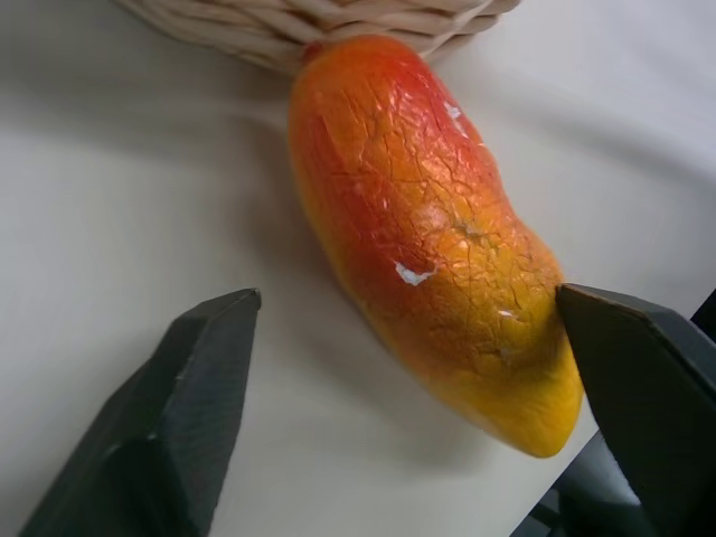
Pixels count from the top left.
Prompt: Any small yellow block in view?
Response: no

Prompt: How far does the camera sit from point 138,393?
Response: about 6.1cm

